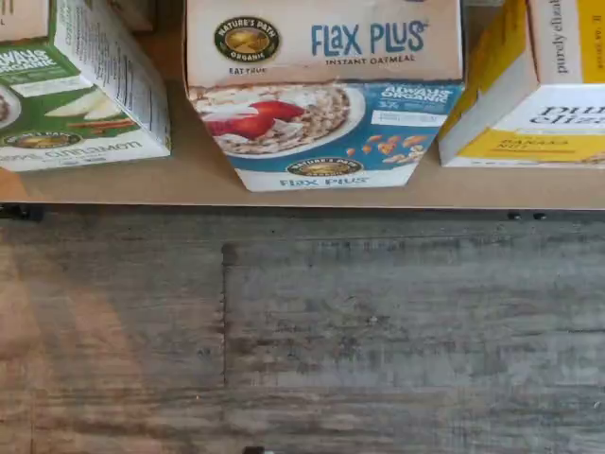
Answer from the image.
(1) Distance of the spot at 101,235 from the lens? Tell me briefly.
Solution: I'd say 53.4 cm.
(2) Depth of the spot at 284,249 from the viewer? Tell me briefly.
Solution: 52.5 cm.
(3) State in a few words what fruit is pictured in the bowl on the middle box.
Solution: Red strawberries
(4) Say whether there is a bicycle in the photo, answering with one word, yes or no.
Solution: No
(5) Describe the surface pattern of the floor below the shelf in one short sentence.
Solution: The floor has a weathered, greyish-brown wood-grain pattern.
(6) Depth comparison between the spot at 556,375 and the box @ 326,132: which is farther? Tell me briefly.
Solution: the spot at 556,375
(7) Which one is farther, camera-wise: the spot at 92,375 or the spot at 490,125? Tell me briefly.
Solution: Probably the spot at 92,375.
